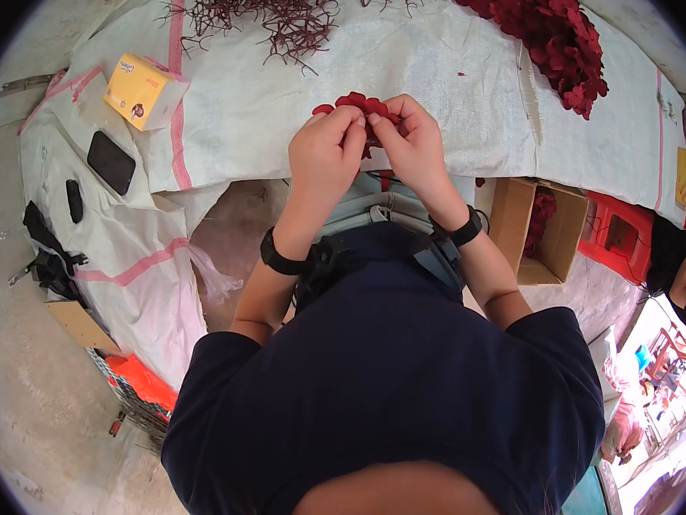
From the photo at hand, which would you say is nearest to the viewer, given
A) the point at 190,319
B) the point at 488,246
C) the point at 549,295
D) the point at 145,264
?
the point at 488,246

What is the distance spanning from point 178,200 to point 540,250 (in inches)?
53.16

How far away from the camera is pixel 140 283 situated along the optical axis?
546 mm

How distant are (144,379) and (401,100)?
961mm

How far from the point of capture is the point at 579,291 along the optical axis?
1094mm

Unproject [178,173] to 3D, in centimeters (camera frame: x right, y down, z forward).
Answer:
(-27.4, -14.3, 36.1)

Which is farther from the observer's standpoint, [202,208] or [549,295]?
[549,295]

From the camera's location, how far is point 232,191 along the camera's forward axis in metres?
1.03

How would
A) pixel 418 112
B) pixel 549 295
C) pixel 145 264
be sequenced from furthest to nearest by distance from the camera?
pixel 549 295 → pixel 145 264 → pixel 418 112

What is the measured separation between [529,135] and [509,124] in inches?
1.79

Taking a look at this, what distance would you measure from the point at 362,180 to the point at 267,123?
177 mm

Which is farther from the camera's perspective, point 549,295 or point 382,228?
point 549,295

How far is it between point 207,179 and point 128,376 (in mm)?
724

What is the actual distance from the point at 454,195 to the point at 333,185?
0.12 metres

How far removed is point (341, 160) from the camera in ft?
0.70

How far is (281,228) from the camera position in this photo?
265 mm

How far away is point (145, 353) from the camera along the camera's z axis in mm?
575

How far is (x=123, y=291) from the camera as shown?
0.50 meters

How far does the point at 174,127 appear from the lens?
32.8 centimetres

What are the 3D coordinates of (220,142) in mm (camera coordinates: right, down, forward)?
(-186, -177, 342)

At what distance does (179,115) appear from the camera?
323 millimetres

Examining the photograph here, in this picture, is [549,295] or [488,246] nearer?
[488,246]

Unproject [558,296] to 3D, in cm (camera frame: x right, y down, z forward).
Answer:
(123.2, 20.9, 111.8)
